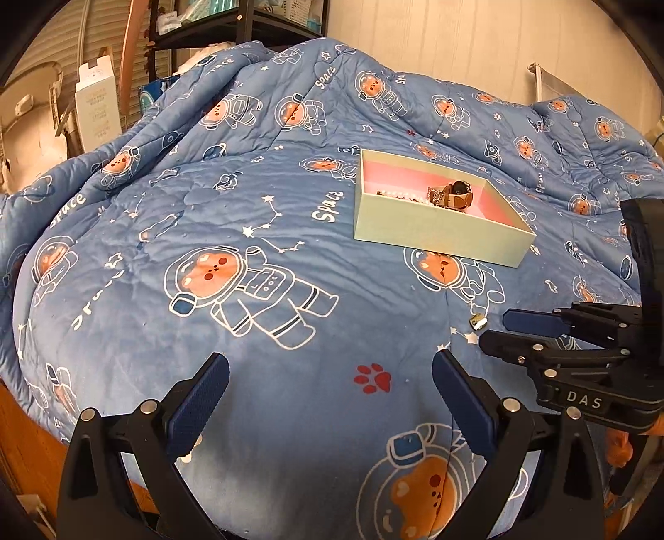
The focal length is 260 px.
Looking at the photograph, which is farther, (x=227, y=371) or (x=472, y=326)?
(x=472, y=326)

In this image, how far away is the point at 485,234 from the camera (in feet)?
0.70

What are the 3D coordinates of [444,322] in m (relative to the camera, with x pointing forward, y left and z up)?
(0.172, -0.083, -0.032)

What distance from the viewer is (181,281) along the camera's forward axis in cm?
17.2

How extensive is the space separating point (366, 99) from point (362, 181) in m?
0.37

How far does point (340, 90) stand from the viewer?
425 millimetres

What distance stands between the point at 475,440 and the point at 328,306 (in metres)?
0.12

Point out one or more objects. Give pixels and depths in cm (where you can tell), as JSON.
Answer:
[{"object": "white carton", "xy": [97, 110]}, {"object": "quilt", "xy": [248, 232], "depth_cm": 22.6}, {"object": "pale green box", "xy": [436, 231], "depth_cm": 21.9}]

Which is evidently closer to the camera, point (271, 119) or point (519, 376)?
point (519, 376)

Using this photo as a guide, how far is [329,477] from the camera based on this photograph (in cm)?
9.2

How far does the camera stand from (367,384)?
13.0 centimetres

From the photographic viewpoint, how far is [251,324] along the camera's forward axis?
15.2 centimetres

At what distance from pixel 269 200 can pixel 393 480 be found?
27.4cm

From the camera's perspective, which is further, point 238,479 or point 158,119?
point 158,119

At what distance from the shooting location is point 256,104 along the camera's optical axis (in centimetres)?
35.9

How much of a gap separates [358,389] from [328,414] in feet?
0.07

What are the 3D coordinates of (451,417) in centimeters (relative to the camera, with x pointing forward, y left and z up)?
(11.7, -6.8, -7.7)

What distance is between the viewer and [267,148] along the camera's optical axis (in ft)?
1.33
